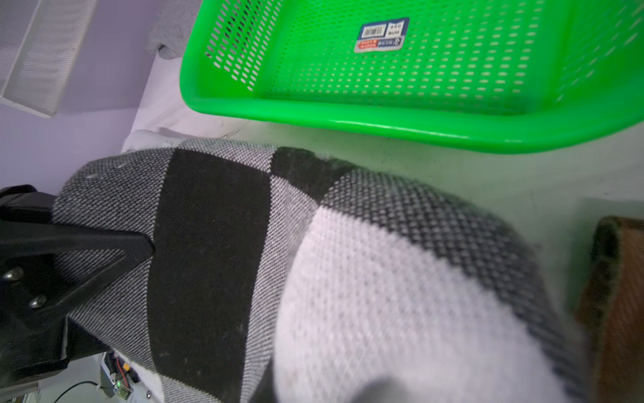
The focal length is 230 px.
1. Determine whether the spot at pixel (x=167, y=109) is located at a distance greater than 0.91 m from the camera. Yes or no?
No.
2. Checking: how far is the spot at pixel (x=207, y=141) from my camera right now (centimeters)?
Close to 15.8 cm.
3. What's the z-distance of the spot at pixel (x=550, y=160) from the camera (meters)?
Depth: 0.164 m.
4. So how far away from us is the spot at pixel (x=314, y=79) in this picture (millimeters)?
Roughly 298 mm.
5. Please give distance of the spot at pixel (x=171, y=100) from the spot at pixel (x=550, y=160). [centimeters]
The distance is about 61.1 cm.
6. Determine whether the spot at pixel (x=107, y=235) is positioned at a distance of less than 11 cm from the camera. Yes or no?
No.
